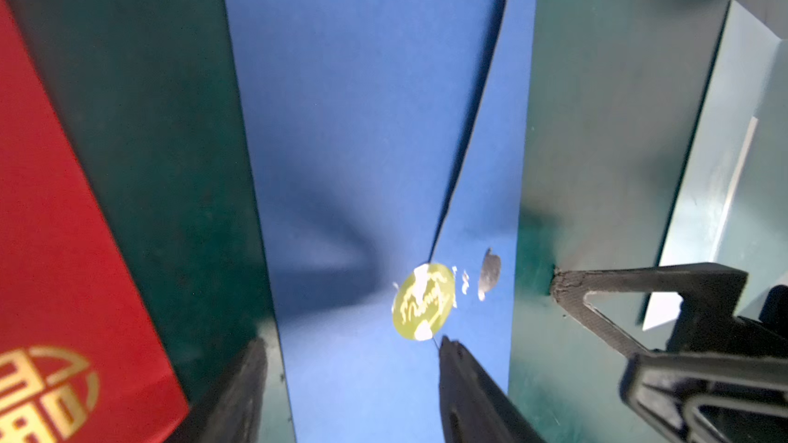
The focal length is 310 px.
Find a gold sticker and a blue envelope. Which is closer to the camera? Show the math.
Gold sticker: pixel (426, 294), depth ≈ 12.3 cm
Blue envelope: pixel (383, 46), depth ≈ 9.4 cm
Compare the depths: 9.4 < 12.3
Closer to the camera: blue envelope
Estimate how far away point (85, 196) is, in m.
0.069
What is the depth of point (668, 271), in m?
0.143
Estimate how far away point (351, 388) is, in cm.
11.6
